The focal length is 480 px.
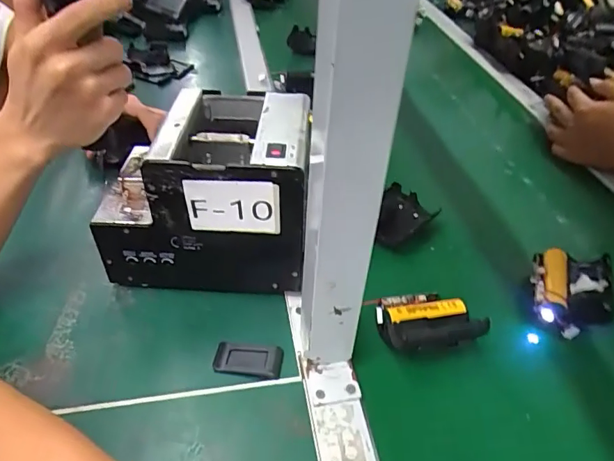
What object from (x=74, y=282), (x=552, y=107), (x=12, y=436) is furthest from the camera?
(x=552, y=107)

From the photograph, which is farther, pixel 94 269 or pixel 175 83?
pixel 175 83

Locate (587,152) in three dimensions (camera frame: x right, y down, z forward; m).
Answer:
(0.390, -0.108, 0.664)

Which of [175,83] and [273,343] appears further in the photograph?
[175,83]

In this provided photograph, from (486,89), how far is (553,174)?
299mm

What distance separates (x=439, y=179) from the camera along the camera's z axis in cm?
63.4

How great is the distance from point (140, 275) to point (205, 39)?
30.69 inches

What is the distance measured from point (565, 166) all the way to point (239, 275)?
1.738 ft

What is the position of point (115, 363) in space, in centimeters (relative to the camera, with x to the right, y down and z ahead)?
(-15.9, 11.0, 39.8)

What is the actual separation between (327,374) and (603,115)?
49.2 centimetres

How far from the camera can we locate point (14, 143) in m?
0.381

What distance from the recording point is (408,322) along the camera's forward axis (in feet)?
1.368

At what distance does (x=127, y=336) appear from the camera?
1.373 feet

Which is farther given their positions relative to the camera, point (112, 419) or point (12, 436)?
point (112, 419)

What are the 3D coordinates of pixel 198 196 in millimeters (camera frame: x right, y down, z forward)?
(-86, -27, 378)

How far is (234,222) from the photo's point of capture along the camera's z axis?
0.394 metres

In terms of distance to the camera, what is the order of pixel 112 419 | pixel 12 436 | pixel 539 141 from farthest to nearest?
1. pixel 539 141
2. pixel 112 419
3. pixel 12 436

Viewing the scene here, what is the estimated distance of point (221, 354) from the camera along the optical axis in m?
0.404

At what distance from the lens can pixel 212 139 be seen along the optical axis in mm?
416

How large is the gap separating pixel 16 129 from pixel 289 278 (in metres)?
0.255

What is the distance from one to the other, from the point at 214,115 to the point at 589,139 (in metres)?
0.500

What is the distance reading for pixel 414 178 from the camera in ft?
2.070

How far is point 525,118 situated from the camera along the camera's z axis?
0.846 meters
